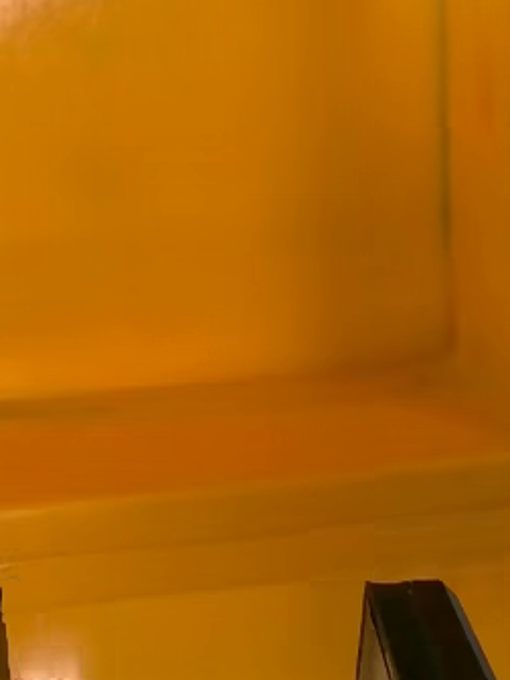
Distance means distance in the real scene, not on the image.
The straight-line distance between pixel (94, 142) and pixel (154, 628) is 7.0 inches.
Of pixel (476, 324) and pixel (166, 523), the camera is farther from pixel (476, 324).
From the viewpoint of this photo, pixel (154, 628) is 11.9 inches away.
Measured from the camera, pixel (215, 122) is 9.9 inches away.
